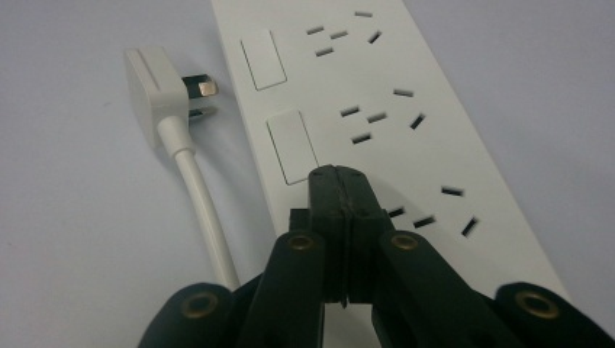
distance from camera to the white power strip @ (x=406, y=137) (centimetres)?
12.2 centimetres

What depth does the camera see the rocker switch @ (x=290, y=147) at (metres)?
0.125 metres

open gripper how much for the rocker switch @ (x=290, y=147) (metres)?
0.014 metres

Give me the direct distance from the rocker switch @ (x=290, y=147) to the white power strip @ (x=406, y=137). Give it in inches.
1.8 inches

